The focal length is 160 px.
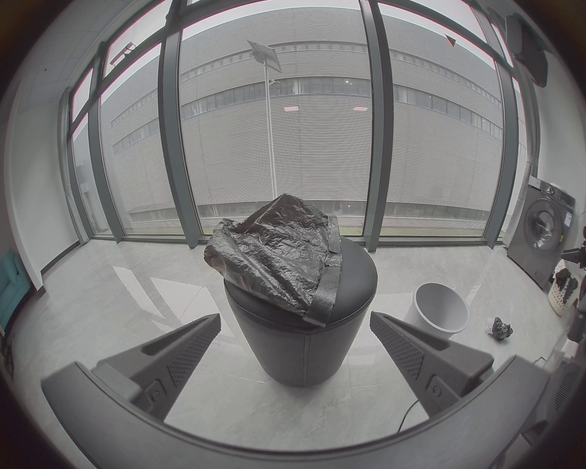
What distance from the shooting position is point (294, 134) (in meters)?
0.924

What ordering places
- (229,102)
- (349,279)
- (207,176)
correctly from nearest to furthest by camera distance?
(349,279)
(229,102)
(207,176)

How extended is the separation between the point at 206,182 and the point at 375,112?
1297mm

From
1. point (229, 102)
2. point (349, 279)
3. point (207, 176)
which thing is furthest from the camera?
point (207, 176)

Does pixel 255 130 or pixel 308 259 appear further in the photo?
pixel 255 130

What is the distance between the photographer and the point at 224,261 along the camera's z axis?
25.7 centimetres

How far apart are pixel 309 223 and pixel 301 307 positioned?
23.4 centimetres

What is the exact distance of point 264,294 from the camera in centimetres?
21.7

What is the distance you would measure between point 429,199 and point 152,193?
2.381m

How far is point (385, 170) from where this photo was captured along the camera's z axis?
85.5 cm

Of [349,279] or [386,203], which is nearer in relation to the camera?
[349,279]

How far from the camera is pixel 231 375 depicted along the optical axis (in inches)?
17.36

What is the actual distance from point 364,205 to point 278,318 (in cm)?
109.0

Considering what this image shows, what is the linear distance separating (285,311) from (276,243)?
0.456ft

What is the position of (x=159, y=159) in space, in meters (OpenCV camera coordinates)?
(-1.117, -0.625, 1.010)

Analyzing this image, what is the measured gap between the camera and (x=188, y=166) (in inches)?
41.72

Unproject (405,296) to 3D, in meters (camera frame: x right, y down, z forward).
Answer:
(0.605, 0.332, 0.713)

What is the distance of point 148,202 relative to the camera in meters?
1.218

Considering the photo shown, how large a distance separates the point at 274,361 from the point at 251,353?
0.323m

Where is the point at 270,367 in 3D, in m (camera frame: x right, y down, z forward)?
(-0.058, 0.338, 0.330)

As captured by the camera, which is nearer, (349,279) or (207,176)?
(349,279)

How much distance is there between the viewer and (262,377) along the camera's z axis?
1.457 feet

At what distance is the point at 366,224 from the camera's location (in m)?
1.135
